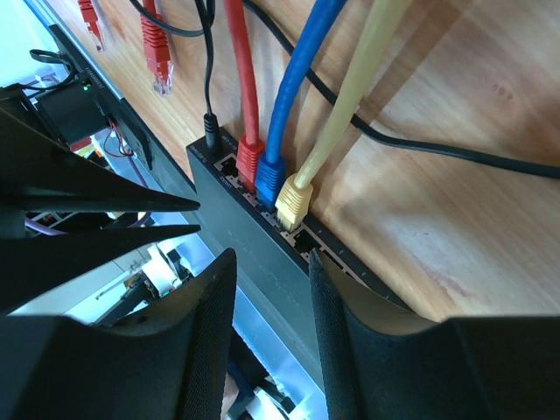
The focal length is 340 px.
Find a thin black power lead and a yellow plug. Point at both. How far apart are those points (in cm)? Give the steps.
Thin black power lead: at (545, 171), depth ≈ 7.2 cm
Yellow plug: at (292, 203), depth ≈ 14.5 cm
Gap in the image plane ≈ 5.1 cm
Depth gap = 14.5 - 7.2 = 7.3 cm
Straight-line distance = √(gap in the image plane² + depth gap²) = √(5.1² + 7.3²) = 8.9 cm
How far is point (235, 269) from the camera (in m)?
0.14
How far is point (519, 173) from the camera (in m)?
0.08
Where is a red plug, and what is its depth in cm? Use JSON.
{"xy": [88, 17], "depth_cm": 24.8}
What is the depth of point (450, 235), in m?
0.11
